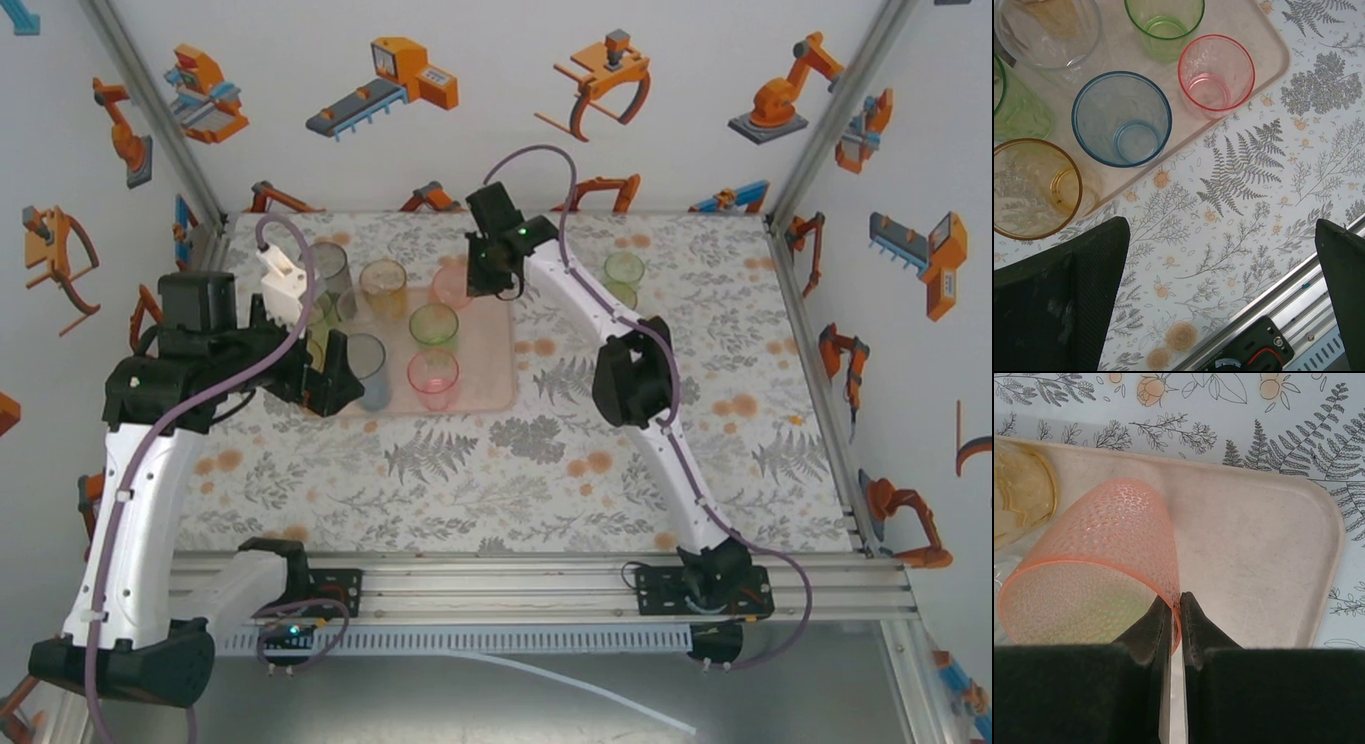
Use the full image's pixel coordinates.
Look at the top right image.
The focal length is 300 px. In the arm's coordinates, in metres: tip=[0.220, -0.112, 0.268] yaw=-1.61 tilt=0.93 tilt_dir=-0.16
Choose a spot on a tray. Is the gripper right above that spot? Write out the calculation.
Tray: pixel (1271, 50)
Spot straight below the gripper: (1191, 209)
Error right in the image ≈ 0.111 m
Error up in the image ≈ 0.225 m
Image right, in the arm's axes = (cos(yaw), sin(yaw)) = (cos(-1.61), sin(-1.61)) = (-0.039, -0.999)
Image up, in the arm's axes = (-sin(yaw), cos(yaw)) = (0.999, -0.039)
Move = error right · image right + error up · image up = 0.111 · (-0.039, -0.999) + 0.225 · (0.999, -0.039) = (0.220, -0.120) m
Target = tip + move = (0.220, -0.112) + (0.220, -0.120) = (0.440, -0.232) m
Length of the move = √(0.220² + (-0.120)²) = 0.251 m
Lined up (within 0.02 m)? 0.251 ≥ 0.02, so no
